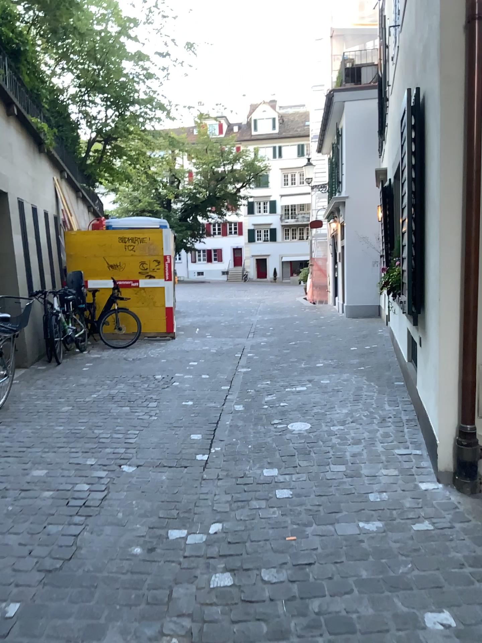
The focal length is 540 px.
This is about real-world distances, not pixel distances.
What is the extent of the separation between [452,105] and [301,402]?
295 centimetres

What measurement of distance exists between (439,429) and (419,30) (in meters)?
2.65

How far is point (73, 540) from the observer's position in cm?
257

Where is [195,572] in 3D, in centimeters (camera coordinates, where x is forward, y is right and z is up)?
(229, -19, -111)

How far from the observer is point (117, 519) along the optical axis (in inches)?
110

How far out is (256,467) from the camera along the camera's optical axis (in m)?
3.48

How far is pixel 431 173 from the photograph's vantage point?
117 inches

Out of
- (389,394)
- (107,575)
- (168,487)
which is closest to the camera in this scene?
(107,575)

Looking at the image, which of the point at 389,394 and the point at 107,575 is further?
the point at 389,394

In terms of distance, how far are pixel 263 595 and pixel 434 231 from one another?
6.69 ft

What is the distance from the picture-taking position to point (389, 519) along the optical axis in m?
2.64

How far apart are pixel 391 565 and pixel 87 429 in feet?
9.22

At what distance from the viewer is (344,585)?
2141mm

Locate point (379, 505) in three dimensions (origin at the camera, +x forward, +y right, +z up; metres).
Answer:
(2.81, 0.73, -1.00)

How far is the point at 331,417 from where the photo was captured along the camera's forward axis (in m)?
4.45

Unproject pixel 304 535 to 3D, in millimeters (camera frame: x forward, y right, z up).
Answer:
(2559, 305, -1054)

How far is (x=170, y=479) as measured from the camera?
3.33 m

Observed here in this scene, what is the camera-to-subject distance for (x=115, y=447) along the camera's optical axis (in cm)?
393

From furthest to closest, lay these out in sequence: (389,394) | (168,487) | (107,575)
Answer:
(389,394), (168,487), (107,575)

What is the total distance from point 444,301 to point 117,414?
121 inches

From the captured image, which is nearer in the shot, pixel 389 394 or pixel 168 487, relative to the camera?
pixel 168 487

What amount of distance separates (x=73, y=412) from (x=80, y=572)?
271 cm
